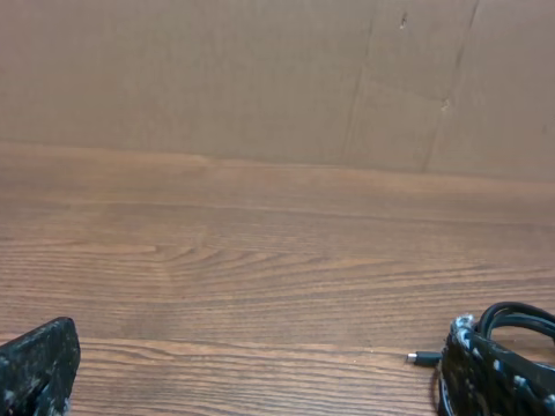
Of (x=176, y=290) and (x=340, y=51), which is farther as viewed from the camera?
(x=340, y=51)

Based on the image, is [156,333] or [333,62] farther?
[333,62]

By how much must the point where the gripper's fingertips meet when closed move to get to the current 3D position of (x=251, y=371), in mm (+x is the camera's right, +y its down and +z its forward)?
(-16, 89, 185)

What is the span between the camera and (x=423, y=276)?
0.402 metres

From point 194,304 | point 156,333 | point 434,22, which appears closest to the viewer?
point 156,333

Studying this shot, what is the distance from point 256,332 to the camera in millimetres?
314

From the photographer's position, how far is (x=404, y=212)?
1.707 feet

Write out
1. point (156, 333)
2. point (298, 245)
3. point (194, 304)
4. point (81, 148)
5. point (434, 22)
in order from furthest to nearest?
point (81, 148) → point (434, 22) → point (298, 245) → point (194, 304) → point (156, 333)

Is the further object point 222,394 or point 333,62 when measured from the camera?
point 333,62

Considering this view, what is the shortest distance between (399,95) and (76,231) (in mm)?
495

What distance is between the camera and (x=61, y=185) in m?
0.484

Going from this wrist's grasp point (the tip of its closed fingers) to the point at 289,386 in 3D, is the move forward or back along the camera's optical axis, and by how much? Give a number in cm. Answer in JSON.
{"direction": "forward", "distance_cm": 17.9}

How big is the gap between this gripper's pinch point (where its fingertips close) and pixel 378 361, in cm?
24.1

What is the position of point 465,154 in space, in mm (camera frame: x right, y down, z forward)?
(320, -92, 646)

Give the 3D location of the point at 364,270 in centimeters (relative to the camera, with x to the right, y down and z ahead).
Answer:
(9.2, 6.7, 39.9)

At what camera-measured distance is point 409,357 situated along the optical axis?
30.2 cm

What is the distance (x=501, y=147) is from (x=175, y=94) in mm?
546

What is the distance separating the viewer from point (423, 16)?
54.1 centimetres

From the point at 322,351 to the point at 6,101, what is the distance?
23.36 inches

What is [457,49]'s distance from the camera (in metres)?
0.564

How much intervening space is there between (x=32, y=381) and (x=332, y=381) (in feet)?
0.798

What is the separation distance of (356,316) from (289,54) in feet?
1.283

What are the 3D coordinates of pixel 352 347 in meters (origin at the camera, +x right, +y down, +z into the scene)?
(0.061, 0.115, 0.311)

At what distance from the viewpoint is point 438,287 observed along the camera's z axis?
390mm

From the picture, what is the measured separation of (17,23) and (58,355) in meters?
0.607

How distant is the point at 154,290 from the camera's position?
0.341m

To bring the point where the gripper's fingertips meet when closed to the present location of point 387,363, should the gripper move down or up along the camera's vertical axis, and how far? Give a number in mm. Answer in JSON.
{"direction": "down", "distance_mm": 90}
